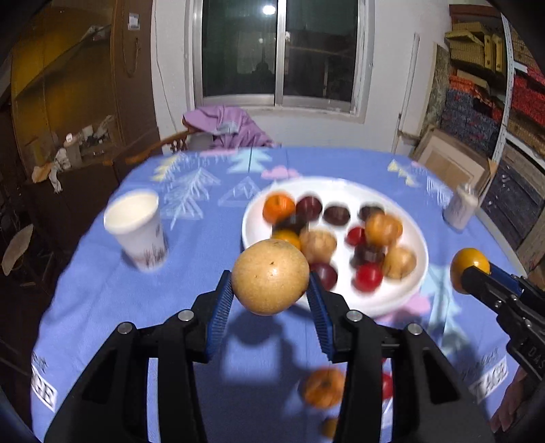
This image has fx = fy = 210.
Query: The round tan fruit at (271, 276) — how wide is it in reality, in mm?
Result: ~43 mm
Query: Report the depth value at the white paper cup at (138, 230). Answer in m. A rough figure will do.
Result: ~0.19 m
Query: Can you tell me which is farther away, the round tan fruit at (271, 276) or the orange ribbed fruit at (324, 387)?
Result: the orange ribbed fruit
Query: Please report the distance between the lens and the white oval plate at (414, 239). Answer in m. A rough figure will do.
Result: ~0.25 m
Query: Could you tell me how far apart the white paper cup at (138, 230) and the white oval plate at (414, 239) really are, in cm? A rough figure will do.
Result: ~36 cm
